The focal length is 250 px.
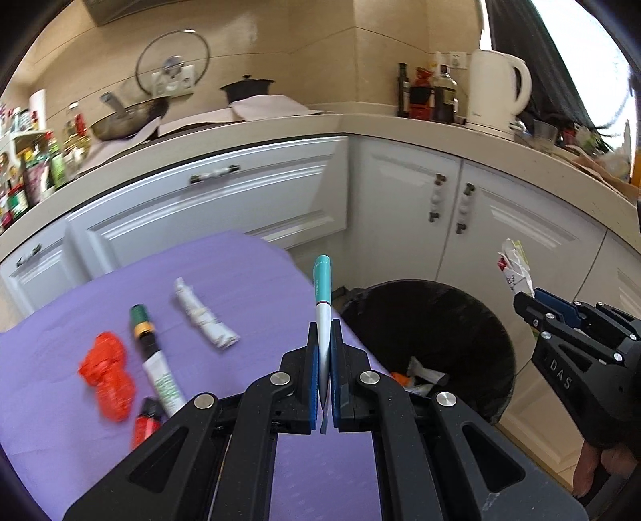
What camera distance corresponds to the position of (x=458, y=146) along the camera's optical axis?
394 mm

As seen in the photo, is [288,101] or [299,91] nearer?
[288,101]

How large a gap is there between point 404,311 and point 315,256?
501 mm

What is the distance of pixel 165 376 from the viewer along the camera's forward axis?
168 millimetres

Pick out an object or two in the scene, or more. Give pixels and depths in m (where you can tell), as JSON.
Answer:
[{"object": "green-capped tube", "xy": [154, 356], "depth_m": 0.187}, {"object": "red wrapper", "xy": [107, 370]}, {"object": "crumpled white wrapper", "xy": [204, 316], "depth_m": 0.223}]

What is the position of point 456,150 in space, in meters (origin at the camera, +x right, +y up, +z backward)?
(0.268, 0.241, -0.402)

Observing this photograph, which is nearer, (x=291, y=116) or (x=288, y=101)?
(x=291, y=116)

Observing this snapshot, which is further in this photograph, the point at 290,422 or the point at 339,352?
the point at 339,352

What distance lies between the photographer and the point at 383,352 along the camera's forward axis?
0.430m

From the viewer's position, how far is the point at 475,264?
48.9 cm

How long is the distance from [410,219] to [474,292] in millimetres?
253

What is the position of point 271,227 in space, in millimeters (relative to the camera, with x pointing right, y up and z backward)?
(-145, 114, -663)

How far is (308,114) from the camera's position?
1.926ft

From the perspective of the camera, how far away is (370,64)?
64.2 cm

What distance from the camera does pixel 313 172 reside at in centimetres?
64.5

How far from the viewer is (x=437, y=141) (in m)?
0.430

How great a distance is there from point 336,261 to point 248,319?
0.715 meters

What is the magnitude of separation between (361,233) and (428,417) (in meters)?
0.776
